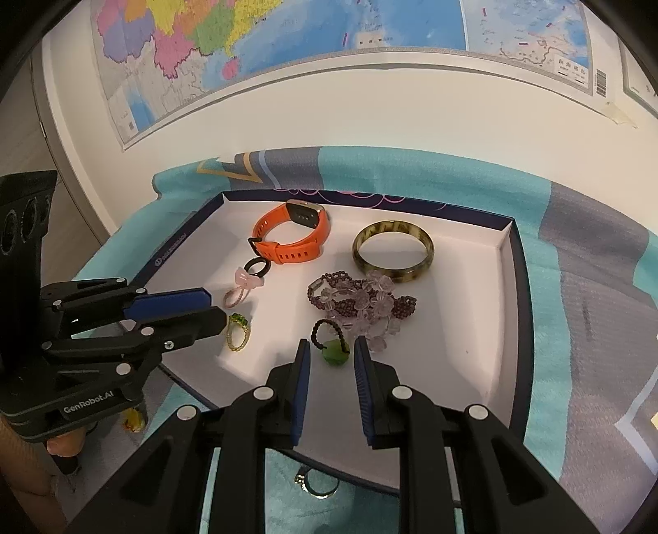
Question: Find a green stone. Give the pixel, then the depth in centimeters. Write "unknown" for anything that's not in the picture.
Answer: <331, 349>, 13.5 cm

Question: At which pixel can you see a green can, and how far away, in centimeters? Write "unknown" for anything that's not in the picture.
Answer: unknown

